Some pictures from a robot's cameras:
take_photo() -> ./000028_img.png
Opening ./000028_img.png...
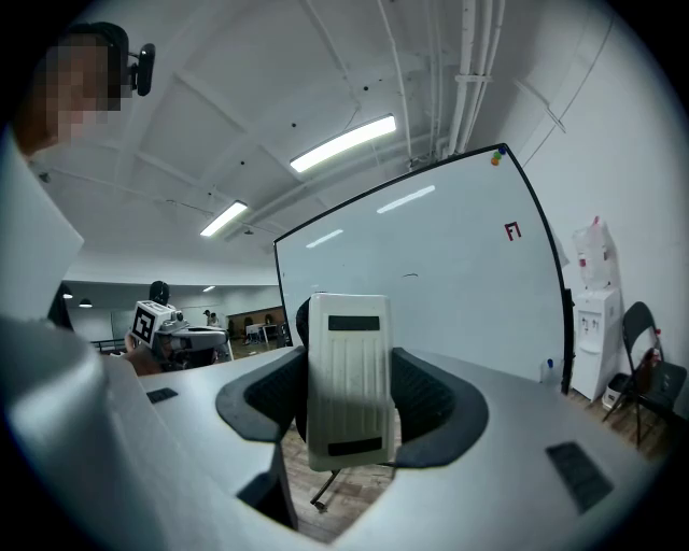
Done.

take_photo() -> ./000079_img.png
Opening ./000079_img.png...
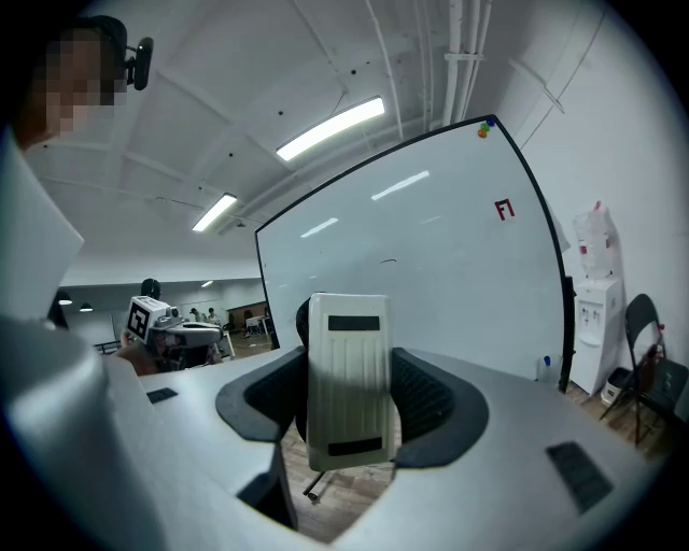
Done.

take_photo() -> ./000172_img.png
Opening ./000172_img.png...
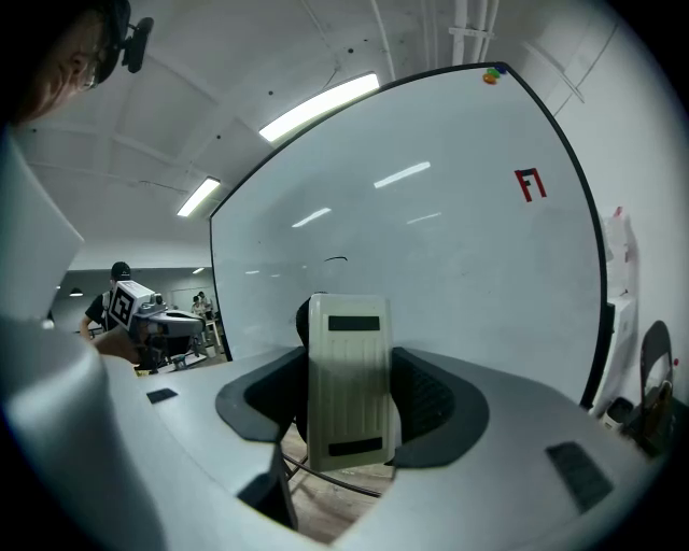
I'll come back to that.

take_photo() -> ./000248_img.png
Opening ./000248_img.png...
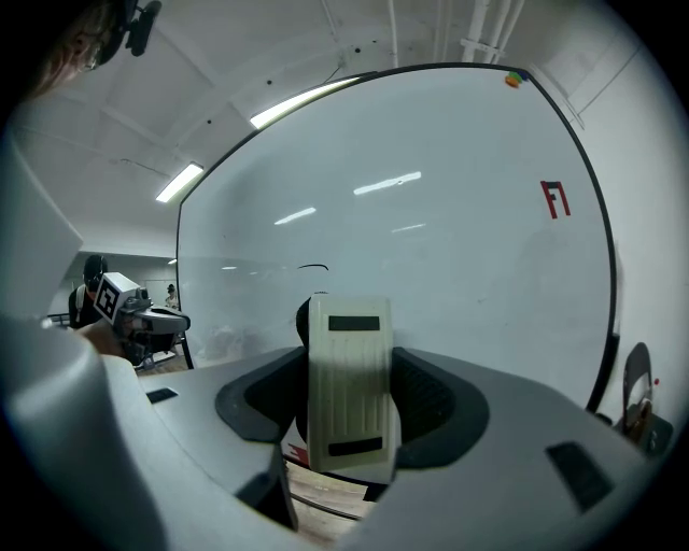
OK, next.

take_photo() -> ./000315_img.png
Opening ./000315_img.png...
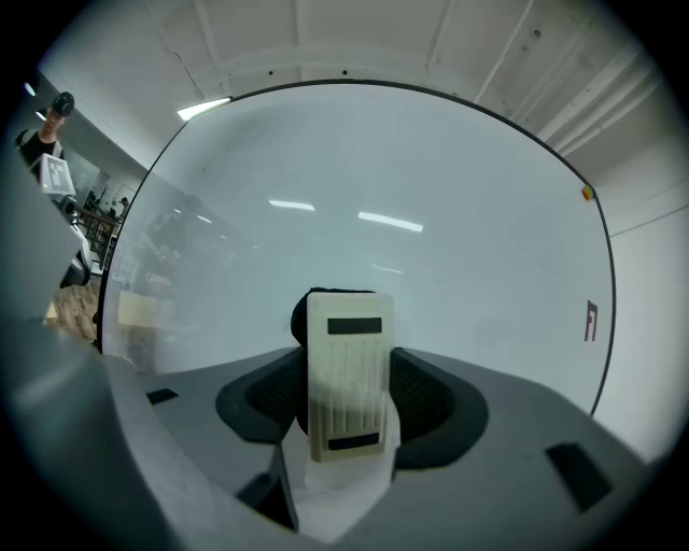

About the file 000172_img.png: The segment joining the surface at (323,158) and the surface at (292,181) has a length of 10.4 cm.
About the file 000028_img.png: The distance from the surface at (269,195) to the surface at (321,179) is 125.4 cm.
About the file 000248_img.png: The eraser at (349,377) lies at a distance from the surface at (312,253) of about 19.6 cm.
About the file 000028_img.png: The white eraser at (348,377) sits 8.6 cm from the camera.
